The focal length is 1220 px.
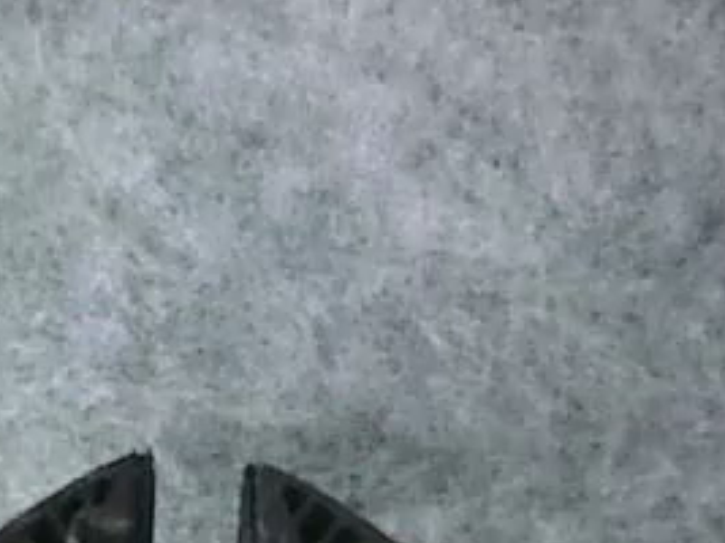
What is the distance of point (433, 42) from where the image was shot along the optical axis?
7.36 inches

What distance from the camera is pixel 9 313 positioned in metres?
0.170

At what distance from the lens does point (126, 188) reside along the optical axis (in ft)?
0.578

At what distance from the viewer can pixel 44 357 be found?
170 millimetres

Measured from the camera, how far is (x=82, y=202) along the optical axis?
17.4 cm

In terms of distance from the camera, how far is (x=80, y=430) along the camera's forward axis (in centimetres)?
16.9

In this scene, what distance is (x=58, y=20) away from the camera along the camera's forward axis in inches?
6.93

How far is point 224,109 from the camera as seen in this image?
0.180 metres

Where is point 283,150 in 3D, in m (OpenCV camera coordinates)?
(-0.012, -0.018, 0.182)

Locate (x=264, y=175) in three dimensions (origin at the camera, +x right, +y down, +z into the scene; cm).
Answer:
(-1.4, -1.4, 18.1)

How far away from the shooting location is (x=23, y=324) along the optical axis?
0.170 metres

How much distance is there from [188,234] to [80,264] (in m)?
0.016

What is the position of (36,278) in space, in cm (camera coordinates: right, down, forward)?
(-4.6, 0.1, 17.2)
